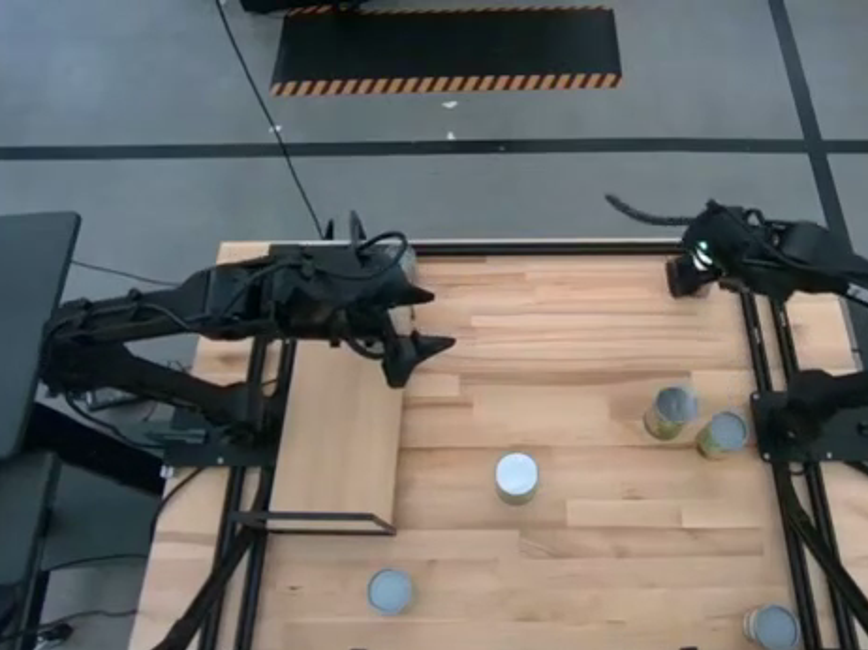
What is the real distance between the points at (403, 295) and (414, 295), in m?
0.015
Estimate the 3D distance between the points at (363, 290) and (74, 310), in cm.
30.5
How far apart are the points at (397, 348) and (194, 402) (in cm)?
37.5
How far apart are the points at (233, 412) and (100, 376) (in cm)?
20.2
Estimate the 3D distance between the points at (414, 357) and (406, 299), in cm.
14.6
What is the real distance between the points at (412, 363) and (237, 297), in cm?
18.8
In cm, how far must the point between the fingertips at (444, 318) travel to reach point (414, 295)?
5.0
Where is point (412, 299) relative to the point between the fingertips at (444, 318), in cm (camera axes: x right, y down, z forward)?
-4.3, -2.5, 1.0
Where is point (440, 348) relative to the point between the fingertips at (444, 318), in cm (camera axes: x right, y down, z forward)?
0.0, 3.8, -3.7
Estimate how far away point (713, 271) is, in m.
0.873
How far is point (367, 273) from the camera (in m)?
0.667
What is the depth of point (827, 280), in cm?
69.5
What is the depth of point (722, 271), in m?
0.832
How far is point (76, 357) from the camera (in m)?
0.658
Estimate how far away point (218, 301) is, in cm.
59.3
